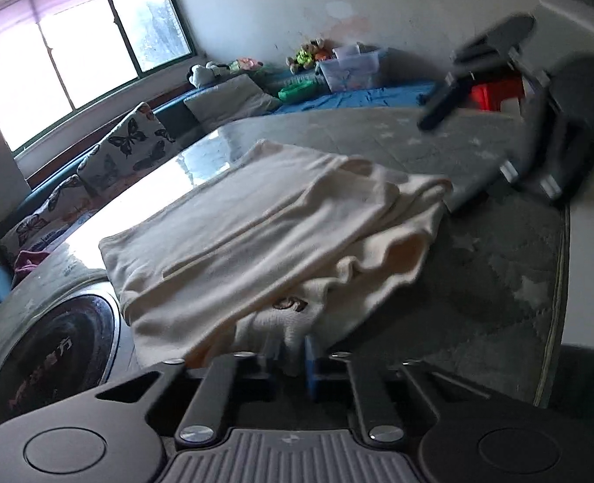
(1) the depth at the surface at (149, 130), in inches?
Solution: 70.2
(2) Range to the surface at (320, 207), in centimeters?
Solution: 26.8
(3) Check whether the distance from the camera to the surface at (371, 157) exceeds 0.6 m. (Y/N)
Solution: N.
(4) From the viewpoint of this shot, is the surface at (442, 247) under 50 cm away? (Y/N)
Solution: Y.
